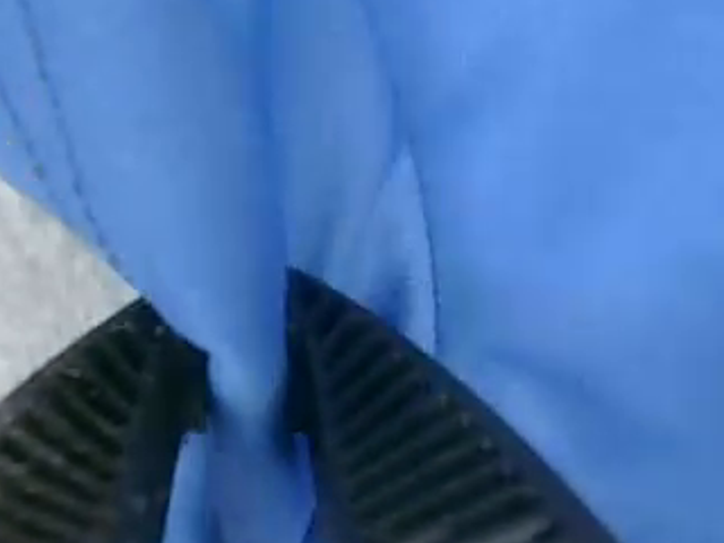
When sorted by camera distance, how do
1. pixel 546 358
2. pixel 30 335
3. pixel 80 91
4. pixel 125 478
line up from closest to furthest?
1. pixel 125 478
2. pixel 80 91
3. pixel 546 358
4. pixel 30 335

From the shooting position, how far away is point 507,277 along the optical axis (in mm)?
142

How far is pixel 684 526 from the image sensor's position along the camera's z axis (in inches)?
6.46

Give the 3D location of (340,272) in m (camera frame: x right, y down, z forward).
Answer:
(-0.003, 0.000, 0.139)

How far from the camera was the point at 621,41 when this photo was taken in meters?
0.12

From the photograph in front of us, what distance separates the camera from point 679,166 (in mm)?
131

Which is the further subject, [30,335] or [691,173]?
[30,335]

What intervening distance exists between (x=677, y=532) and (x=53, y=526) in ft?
0.35

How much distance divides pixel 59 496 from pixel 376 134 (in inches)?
2.36

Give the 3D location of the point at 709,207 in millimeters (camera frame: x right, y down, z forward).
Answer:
(44, -8, 134)

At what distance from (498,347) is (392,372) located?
0.124 feet

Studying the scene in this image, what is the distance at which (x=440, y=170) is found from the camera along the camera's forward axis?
134 millimetres

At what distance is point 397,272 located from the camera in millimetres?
140

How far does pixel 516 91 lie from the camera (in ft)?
0.41

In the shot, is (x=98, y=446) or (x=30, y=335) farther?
(x=30, y=335)

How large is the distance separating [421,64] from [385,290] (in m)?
0.03

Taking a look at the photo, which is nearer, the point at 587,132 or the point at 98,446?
the point at 98,446

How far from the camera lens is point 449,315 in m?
0.14

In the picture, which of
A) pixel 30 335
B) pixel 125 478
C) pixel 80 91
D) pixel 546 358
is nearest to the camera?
pixel 125 478

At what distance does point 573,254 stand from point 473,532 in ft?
0.18

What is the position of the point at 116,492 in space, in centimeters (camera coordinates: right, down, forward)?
(-2.3, 2.0, 9.6)

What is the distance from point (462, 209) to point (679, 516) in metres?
0.06

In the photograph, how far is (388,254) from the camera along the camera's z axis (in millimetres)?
139
